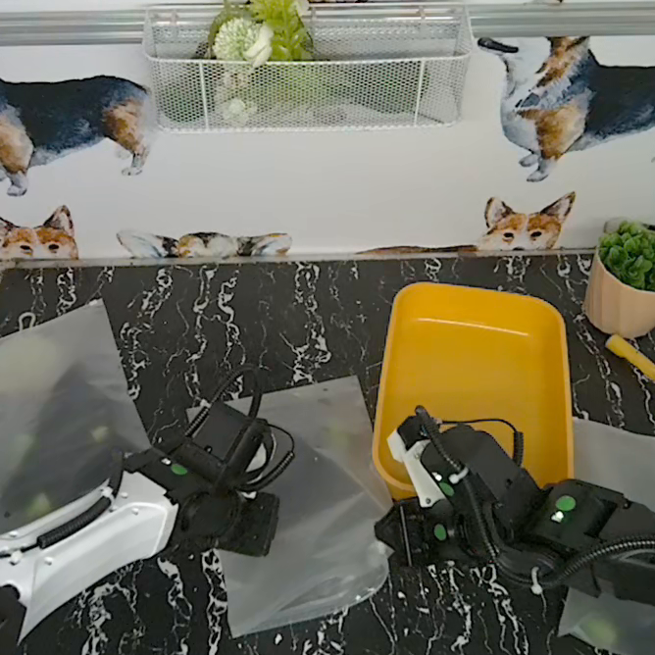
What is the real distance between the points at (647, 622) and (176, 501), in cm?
55.4
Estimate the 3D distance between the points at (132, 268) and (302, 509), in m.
0.55
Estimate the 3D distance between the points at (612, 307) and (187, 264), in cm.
68.0
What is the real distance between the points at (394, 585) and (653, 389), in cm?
49.6
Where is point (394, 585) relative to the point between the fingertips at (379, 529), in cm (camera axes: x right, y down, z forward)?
2.6, 8.7, 6.7
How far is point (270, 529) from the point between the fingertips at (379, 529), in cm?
12.9
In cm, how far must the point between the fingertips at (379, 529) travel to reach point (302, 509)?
13.1
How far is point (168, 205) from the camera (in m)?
1.22
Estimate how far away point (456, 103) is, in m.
0.97
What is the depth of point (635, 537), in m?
0.55
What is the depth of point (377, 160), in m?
1.14
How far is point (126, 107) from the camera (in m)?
1.05
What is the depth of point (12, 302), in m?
1.20
